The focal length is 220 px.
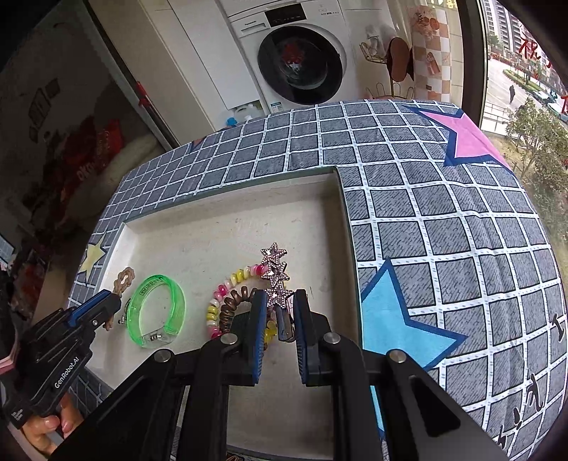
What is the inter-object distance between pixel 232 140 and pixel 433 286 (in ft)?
1.14

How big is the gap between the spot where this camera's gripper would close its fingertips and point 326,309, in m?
0.04

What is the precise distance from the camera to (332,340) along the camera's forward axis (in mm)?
75

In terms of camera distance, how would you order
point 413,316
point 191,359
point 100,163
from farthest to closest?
point 100,163 > point 413,316 > point 191,359

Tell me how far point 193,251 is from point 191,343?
0.10m

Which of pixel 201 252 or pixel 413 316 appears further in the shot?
pixel 201 252

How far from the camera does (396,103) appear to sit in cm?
26.0

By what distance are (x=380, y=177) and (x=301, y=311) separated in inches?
6.53

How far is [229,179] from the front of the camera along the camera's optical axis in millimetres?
271

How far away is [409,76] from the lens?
0.69 m

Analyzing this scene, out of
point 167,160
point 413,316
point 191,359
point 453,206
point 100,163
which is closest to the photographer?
point 191,359

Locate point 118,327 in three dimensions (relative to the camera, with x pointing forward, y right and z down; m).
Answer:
(0.198, -0.193, 0.103)

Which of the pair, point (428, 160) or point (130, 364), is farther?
point (428, 160)

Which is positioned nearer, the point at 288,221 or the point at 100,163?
the point at 288,221

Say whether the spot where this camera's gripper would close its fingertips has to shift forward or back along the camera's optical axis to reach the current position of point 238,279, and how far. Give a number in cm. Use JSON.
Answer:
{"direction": "forward", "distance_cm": 4.3}

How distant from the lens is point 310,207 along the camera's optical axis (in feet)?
0.65

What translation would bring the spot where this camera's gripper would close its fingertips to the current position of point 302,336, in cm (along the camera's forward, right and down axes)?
(-4.9, 0.9, 0.1)

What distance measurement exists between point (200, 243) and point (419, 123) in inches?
12.79

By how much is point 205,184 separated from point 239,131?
0.13 meters

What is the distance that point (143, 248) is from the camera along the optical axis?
256 millimetres

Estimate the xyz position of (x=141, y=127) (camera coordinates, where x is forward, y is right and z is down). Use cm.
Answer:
(110.6, -91.9, -77.2)

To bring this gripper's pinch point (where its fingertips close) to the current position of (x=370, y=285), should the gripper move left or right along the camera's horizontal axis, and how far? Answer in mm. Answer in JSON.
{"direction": "right", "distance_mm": 65}

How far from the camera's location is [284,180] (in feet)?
0.62

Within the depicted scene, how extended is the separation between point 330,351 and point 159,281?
192mm

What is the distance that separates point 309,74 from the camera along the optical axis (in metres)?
0.88

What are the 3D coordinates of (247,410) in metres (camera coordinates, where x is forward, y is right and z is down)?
(0.119, -0.021, 0.119)

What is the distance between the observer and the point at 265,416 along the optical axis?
0.11 m
